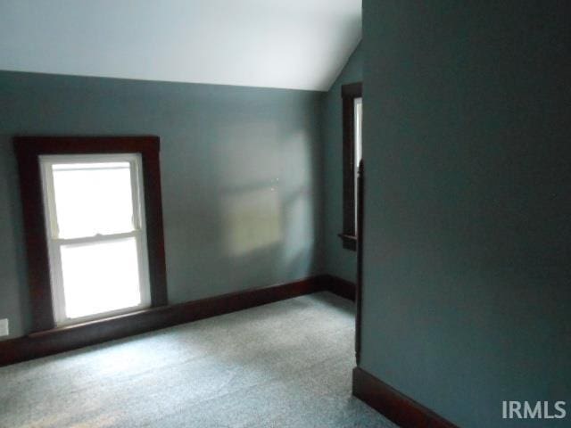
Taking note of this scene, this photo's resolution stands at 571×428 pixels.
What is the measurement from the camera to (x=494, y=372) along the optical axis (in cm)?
189

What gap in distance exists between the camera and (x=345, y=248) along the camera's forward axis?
13.7 ft

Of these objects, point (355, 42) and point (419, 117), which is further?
point (355, 42)

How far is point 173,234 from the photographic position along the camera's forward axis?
141 inches

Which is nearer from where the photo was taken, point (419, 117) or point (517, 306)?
point (517, 306)

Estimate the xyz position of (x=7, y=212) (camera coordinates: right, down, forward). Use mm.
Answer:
(-1787, -9, 2963)

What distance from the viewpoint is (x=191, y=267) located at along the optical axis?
3.71 meters

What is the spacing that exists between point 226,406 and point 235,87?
2.39 metres

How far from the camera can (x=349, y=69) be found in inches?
154

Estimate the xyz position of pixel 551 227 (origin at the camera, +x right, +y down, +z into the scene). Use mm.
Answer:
(955, 50, 1651)

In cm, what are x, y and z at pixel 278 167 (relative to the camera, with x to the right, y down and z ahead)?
(-6, -41, 406)

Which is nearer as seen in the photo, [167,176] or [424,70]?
[424,70]

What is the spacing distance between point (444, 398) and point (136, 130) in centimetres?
262

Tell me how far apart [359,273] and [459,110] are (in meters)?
1.01

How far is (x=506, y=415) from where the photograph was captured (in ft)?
6.12

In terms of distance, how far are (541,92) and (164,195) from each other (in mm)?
2635

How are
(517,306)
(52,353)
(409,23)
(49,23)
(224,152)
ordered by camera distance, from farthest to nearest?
(224,152) → (52,353) → (49,23) → (409,23) → (517,306)

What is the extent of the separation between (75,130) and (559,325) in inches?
117

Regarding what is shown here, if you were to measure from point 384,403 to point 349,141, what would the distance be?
2.28 metres

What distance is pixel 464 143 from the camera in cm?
192

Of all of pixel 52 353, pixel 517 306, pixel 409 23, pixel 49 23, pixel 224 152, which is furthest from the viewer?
pixel 224 152

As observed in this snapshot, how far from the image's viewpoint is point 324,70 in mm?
3918

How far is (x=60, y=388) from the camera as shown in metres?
2.73
